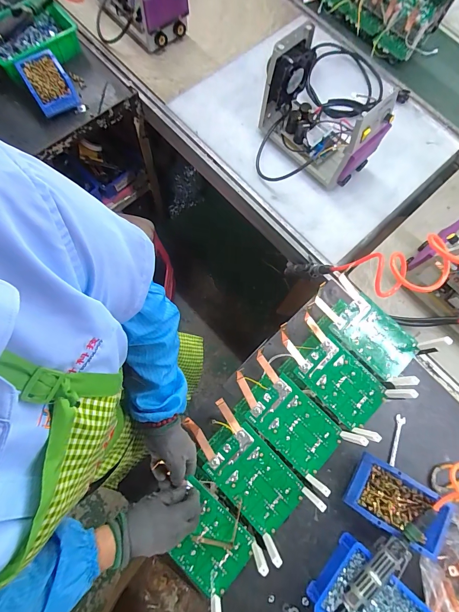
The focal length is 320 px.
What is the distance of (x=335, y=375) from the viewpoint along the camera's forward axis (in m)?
0.633

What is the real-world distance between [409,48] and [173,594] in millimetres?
1997

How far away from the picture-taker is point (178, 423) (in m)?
0.528

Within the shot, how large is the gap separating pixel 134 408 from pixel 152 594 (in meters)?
1.070

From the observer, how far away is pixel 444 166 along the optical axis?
0.963 m

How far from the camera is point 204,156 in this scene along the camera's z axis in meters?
0.922

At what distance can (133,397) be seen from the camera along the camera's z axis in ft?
1.629

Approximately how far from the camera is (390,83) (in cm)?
100.9

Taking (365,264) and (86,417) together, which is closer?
(86,417)

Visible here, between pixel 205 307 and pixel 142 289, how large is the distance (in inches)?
43.88

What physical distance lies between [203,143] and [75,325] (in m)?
0.835

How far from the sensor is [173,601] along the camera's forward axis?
1.117 metres

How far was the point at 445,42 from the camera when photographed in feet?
3.527

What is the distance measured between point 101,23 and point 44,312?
1.246 metres

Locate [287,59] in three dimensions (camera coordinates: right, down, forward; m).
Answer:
(0.143, -0.607, 0.784)

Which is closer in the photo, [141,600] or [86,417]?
[86,417]

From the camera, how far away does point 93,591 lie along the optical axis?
1.195 metres

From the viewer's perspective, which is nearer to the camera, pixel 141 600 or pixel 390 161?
pixel 390 161

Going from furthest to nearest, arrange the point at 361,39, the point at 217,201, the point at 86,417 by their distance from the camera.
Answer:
the point at 217,201 → the point at 361,39 → the point at 86,417

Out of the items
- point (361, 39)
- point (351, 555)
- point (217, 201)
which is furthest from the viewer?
point (217, 201)

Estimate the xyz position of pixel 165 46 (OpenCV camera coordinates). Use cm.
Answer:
(-20.3, -81.9, 100.7)

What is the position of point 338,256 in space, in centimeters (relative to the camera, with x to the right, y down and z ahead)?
(29.3, -13.2, 85.8)

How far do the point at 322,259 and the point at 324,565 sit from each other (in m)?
0.691
